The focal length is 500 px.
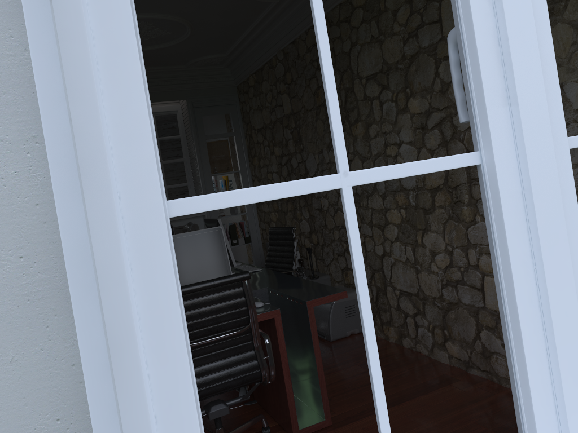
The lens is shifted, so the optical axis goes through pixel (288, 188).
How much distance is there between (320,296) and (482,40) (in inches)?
87.7

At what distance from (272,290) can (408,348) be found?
1.30 metres

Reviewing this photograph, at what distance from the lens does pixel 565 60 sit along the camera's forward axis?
2.34 meters

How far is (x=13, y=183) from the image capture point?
67 centimetres

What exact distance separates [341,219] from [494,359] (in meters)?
1.85

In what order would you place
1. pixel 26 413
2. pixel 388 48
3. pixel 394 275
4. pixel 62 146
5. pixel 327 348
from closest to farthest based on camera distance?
pixel 62 146 → pixel 26 413 → pixel 388 48 → pixel 394 275 → pixel 327 348

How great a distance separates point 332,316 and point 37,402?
3801 mm

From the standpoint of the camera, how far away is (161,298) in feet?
2.02

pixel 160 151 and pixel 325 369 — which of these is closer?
pixel 325 369

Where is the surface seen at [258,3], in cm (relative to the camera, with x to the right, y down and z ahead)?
(-26, -161, 434)

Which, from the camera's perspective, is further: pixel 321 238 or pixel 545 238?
pixel 321 238

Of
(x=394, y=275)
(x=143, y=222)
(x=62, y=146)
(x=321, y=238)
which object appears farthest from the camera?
(x=321, y=238)

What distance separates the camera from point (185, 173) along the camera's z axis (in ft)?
21.7

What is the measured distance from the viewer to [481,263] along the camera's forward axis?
9.91 feet

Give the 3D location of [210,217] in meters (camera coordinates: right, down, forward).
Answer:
(-0.99, 0.37, 6.35)

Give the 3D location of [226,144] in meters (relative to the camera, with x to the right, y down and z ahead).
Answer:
(-0.84, -0.59, 6.63)

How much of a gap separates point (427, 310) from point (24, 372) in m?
3.27

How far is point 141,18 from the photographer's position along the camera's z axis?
13.7ft

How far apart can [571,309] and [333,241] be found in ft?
12.8

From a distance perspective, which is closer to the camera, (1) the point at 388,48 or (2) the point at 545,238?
(2) the point at 545,238

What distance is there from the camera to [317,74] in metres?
4.52

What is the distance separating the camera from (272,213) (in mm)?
6059

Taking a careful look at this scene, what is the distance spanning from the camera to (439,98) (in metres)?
3.13
